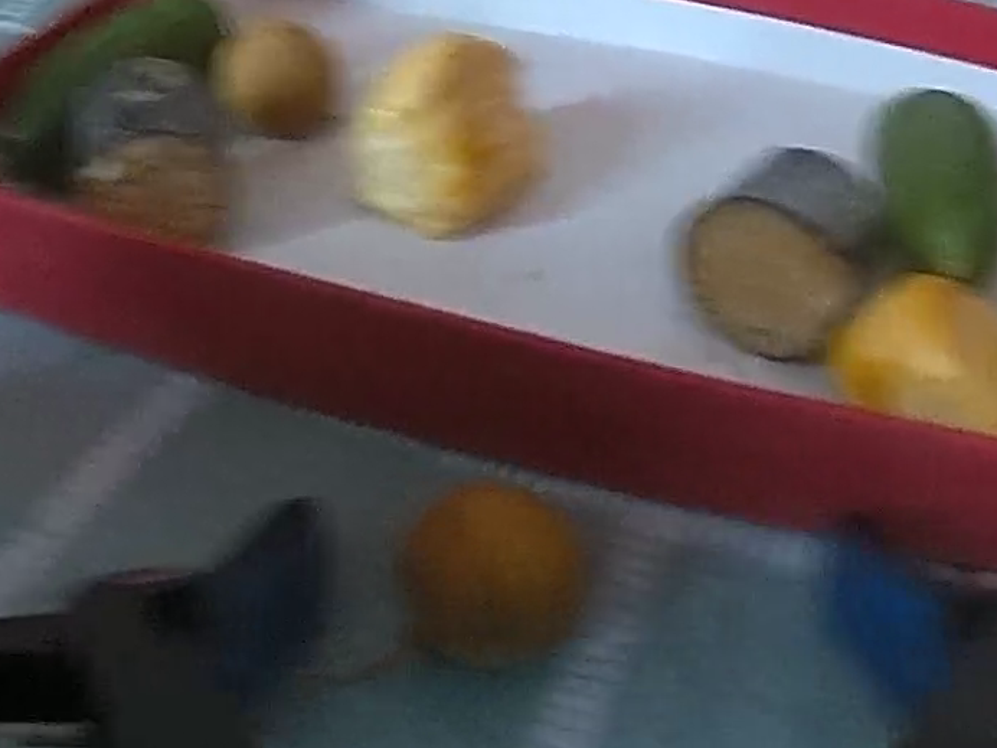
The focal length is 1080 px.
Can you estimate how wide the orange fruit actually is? 3 centimetres
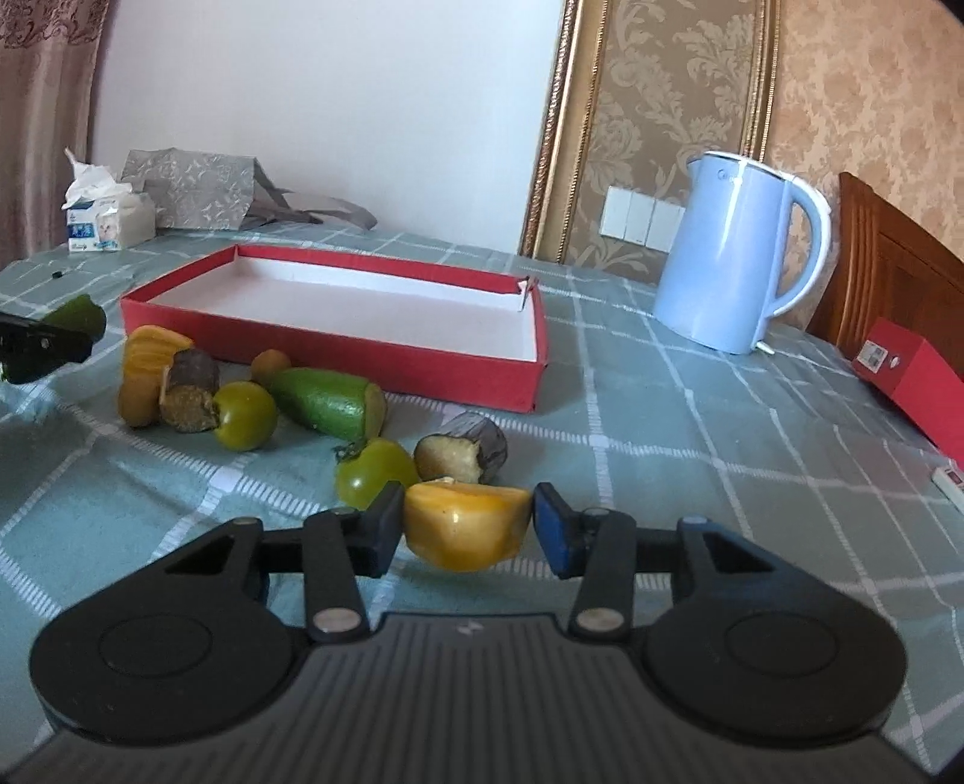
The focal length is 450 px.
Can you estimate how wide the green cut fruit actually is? 3 centimetres
